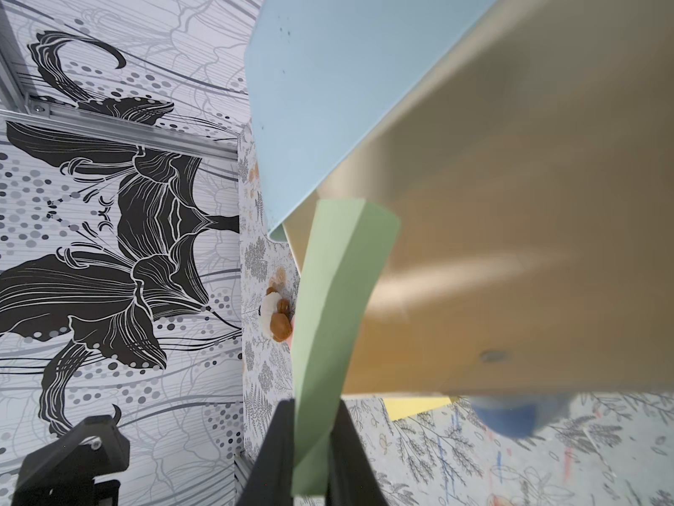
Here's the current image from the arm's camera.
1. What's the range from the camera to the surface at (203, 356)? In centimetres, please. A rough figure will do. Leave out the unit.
67
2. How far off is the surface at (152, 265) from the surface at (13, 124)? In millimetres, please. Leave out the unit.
355
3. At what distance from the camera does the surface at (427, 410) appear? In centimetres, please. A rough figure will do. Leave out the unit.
27
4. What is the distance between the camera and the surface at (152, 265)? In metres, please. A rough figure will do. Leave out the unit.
0.62
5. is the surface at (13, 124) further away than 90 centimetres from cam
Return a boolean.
False
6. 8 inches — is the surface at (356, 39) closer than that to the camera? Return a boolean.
True
